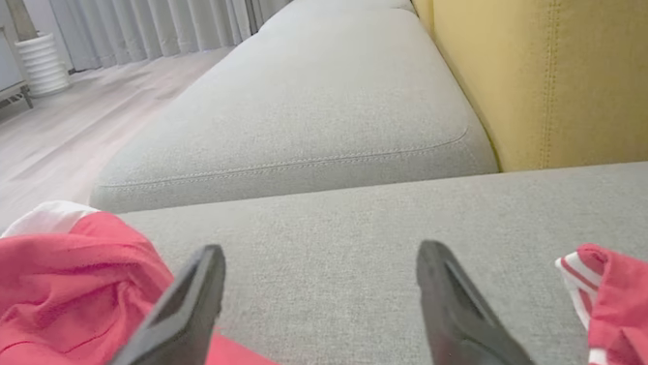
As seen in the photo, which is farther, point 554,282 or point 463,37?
point 463,37

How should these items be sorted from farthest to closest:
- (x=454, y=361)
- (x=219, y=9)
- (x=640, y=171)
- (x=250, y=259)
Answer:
(x=219, y=9), (x=640, y=171), (x=250, y=259), (x=454, y=361)

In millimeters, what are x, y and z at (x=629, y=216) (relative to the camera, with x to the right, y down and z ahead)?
(195, 22, 306)

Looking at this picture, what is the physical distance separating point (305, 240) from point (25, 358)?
0.182m

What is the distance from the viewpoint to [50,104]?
292.9 cm

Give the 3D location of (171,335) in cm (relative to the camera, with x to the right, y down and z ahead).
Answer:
(-2.6, 2.6, 8.0)

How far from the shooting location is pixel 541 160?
0.527 metres

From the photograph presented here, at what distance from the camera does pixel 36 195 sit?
1.579 m

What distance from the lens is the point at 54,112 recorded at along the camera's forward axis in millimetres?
2702

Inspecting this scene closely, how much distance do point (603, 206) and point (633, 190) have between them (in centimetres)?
3.8

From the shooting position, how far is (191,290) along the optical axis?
0.298ft

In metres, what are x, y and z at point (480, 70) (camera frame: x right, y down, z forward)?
(0.224, -0.160, 0.701)

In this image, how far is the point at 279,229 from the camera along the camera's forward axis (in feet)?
1.171

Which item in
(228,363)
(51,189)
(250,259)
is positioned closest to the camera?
(228,363)

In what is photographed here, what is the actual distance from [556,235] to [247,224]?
0.727ft

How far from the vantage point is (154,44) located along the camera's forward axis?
12.496 ft

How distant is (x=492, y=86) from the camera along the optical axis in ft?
2.026

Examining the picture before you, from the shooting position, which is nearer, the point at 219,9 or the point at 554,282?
the point at 554,282

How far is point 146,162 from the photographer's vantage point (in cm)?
64.9

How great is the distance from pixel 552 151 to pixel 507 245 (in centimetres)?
26.9

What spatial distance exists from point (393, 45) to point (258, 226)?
71.5 cm

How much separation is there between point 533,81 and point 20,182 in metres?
1.824

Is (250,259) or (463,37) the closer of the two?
(250,259)
